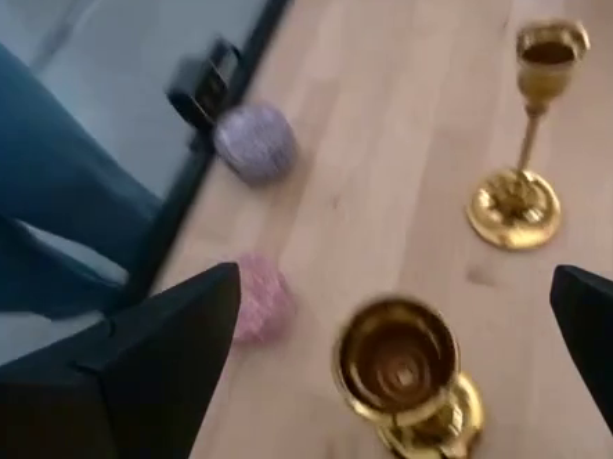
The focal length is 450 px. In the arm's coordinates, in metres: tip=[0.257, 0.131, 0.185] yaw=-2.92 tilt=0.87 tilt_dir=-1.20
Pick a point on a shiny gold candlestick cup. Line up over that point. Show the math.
Shiny gold candlestick cup: at (403, 383)
Where the gripper would land: (421, 350)
Offset right in the image ≈ -0.009 m
Offset up in the image ≈ -0.012 m
Image right, in the arm's axes = (cos(yaw), sin(yaw)) = (cos(-2.92), sin(-2.92)) = (-0.976, -0.220)
Image up, in the arm's axes = (-sin(yaw), cos(yaw)) = (0.220, -0.976)
Move = offset right · image right + offset up · image up = -0.009 · (-0.976, -0.220) + (-0.012) · (0.220, -0.976) = (0.006, 0.014) m
Target = tip + move = (0.257, 0.131) + (0.006, 0.014) = (0.263, 0.145) m
Distance to move = √(0.006² + 0.014²) = 0.015 m
Lined up before the move (within 0.02 m)? 0.015 < 0.02, so yes
